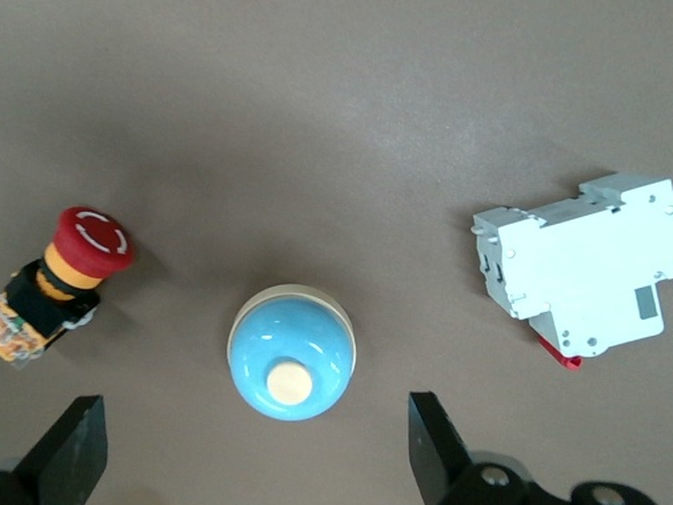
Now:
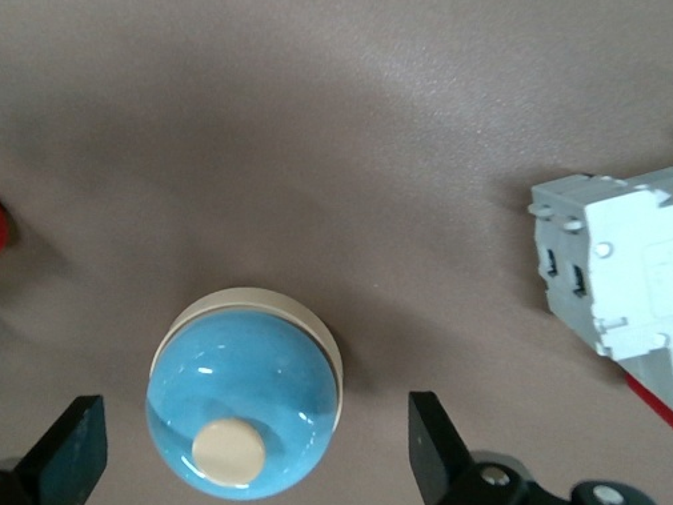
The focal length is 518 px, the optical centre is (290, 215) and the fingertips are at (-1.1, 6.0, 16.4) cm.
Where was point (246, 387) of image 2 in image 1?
[296, 344]
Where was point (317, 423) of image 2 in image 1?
[342, 365]
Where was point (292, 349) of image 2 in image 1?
[323, 321]
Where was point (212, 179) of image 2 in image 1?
[267, 213]
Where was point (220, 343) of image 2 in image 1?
[276, 319]
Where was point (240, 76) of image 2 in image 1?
[286, 147]
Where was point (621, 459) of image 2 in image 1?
[527, 383]
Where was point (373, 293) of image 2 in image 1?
[374, 286]
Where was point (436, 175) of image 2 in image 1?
[413, 208]
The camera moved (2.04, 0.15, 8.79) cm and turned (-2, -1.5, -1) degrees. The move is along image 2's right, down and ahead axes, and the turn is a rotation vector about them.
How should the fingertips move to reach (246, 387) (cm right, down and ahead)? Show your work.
Same point in image 1: (296, 344)
Lens distortion: small
Without the rotation = (296, 344) rotated by (2, 1.5, 1) degrees = (307, 325)
Shift in y = 325 - 387 = -62 px
Pixels from centre = 325 - 215 = 110 px
Depth = (focal length * move down - pixels from centre * move ahead) / shift = (518 * 0.15 - 110 * 8.79) / (-62) = (77.7 - 966.9) / (-62) = -889.2 / (-62) = 14.3 cm
Right of the camera = (x - centre x) * depth / focal length = (246 - 290) * 14.3 / 518 = -1.2 cm
Down from the camera = (y - centre y) * depth / focal length = (387 - 215) * 14.3 / 518 = 4.7 cm
From the fingertips = (right, down, depth) - fingertips = (-1.2, 4.7, 14.3) - (-1.1, 6.0, 16.4) = (-0.1, -1.3, -2.1) cm
Between the fingers? maybe
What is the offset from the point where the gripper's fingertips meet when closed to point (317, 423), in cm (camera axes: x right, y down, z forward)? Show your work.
Same point in image 1: (342, 365)
Lens distortion: small
Without the rotation = (342, 365) rotated by (2, 1.5, 1) degrees = (353, 347)
Shift in y = 347 - 423 = -76 px
Pixels from centre = 347 - 215 = 132 px
Depth = (focal length * move down - pixels from centre * move ahead) / shift = (518 * 0.15 - 132 * 8.79) / (-76) = (77.7 - 1160.28) / (-76) = -1082.58 / (-76) = 14.2 cm
Right of the camera = (x - centre x) * depth / focal length = (317 - 290) * 14.2 / 518 = 0.7 cm
Down from the camera = (y - centre y) * depth / focal length = (423 - 215) * 14.2 / 518 = 5.7 cm
From the fingertips = (right, down, depth) - fingertips = (0.7, 5.7, 14.2) - (-1.1, 6.0, 16.4) = (1.8, -0.3, -2.2) cm
Between the fingers? yes
